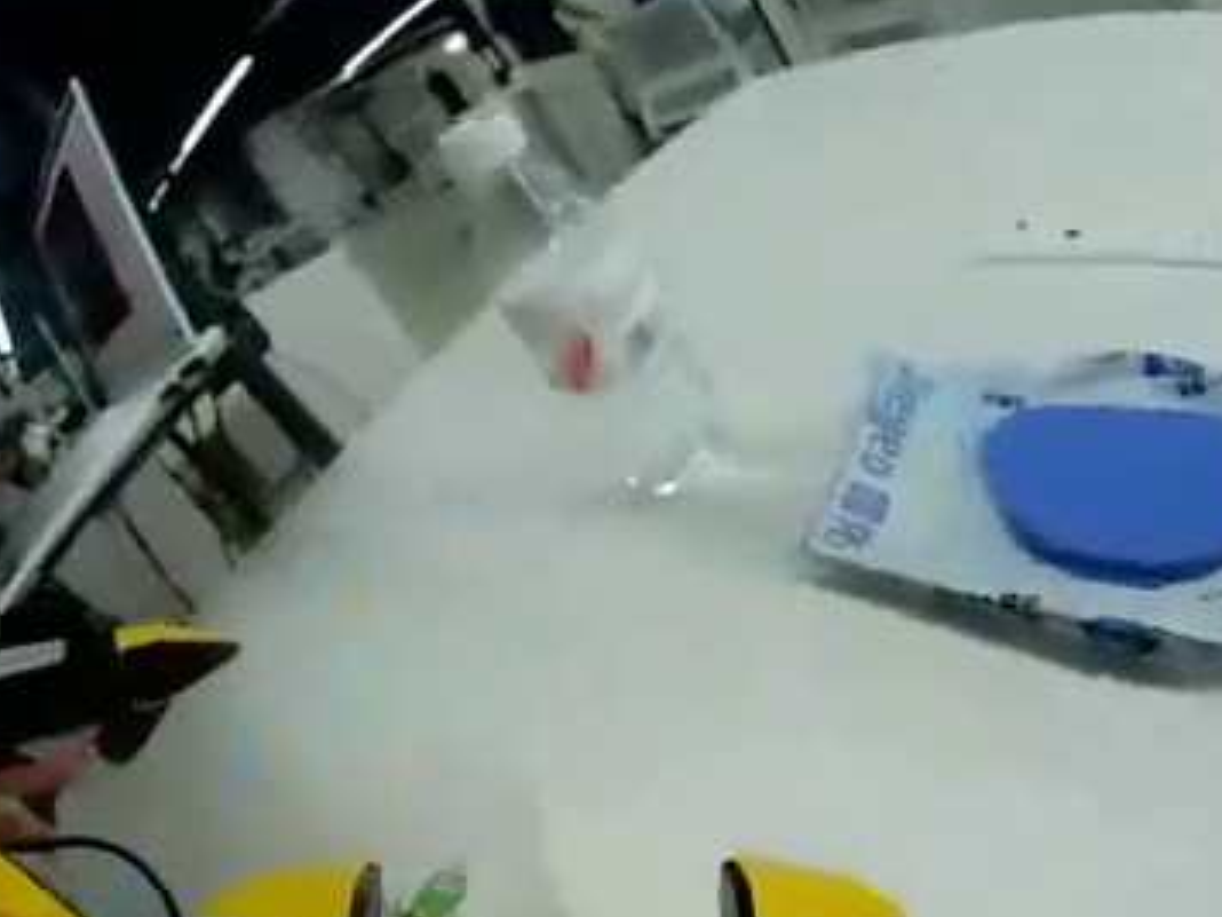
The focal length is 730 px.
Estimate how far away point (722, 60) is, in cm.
219.1
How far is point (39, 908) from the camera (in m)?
0.114
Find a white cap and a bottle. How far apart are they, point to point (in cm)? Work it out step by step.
White cap: pixel (482, 145), depth ≈ 22.8 cm
Bottle: pixel (581, 303), depth ≈ 25.0 cm
Difference across the image ≈ 6.4 cm
Depth difference = 25.0 - 22.8 = 2.2 cm
Distance = √(difference across the image² + depth difference²) = √(6.4² + 2.2²) = 6.8 cm
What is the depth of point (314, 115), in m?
4.431
